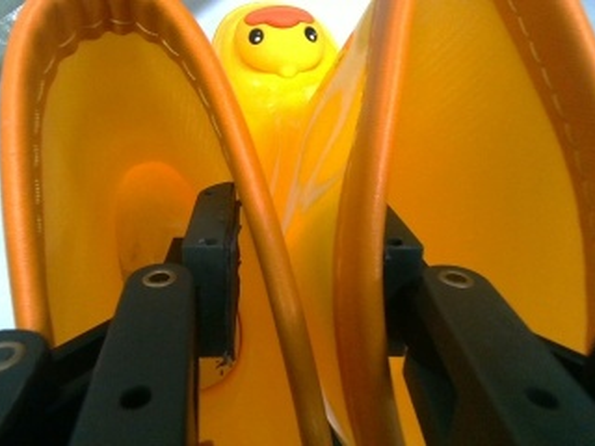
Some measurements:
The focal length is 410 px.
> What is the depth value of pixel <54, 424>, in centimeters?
5.9 cm
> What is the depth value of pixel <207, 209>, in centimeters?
9.8 cm
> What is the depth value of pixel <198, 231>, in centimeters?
8.7 cm
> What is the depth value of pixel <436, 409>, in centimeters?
7.1 cm
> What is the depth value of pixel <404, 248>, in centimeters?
8.5 cm
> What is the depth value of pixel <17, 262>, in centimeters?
8.0 cm
